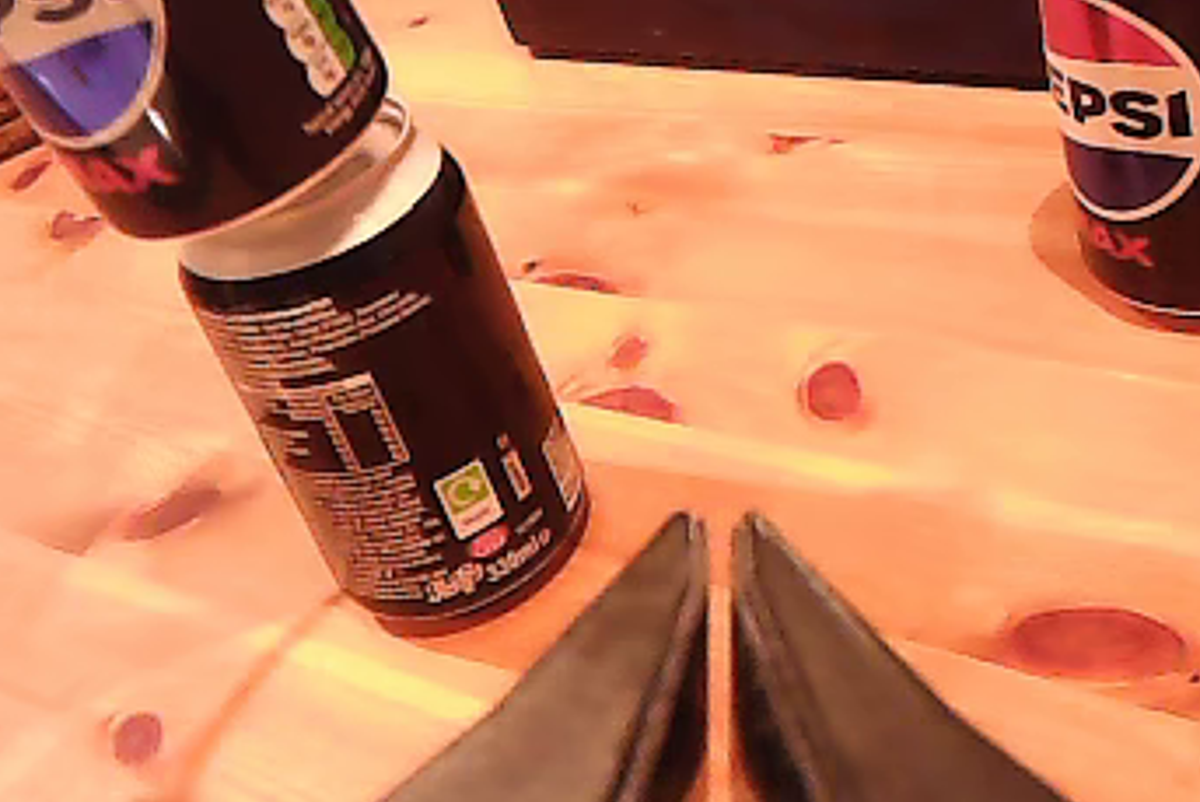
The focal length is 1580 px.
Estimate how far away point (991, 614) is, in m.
0.332
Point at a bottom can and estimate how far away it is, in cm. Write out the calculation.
Location: (355, 306)
Edges: (267, 449), (516, 315)
Size in the image = sqrt((516 - 267)^2 + (449 - 315)^2) = 283 px
Actual size: about 6.1 cm
Depth = focal length * actual size / size in the image = 1580 * 6.1 / 283 = 34.1 cm
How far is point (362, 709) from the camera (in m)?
0.360
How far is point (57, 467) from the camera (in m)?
0.482
